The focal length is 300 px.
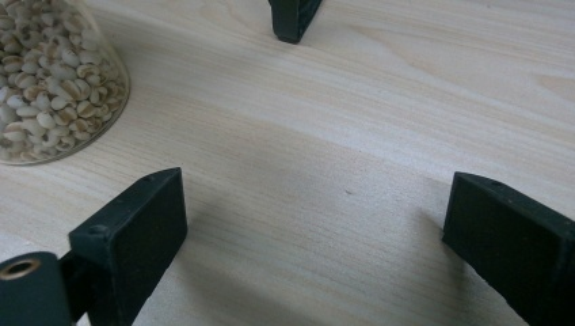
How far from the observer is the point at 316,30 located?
0.147m

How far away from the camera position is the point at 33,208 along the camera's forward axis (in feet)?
0.339

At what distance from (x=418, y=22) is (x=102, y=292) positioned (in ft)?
0.553

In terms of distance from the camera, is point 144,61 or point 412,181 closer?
point 412,181

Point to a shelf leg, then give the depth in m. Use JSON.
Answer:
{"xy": [292, 16], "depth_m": 0.129}

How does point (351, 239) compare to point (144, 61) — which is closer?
point (351, 239)

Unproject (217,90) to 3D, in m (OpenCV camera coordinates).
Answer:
(-0.030, -0.032, 0.129)

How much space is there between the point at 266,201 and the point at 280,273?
0.97 inches

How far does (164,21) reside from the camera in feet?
0.495

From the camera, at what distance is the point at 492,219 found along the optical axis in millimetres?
69

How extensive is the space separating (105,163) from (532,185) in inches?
6.27

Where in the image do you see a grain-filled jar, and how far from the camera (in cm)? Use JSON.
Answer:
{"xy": [46, 82], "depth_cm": 10.1}

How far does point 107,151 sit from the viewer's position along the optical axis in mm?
114

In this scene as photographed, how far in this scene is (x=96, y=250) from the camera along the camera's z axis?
53 millimetres

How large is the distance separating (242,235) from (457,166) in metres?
0.083

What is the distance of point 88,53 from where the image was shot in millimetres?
106

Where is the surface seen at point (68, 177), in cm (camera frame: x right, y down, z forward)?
(-8.1, 0.5, 10.9)

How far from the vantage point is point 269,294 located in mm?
90
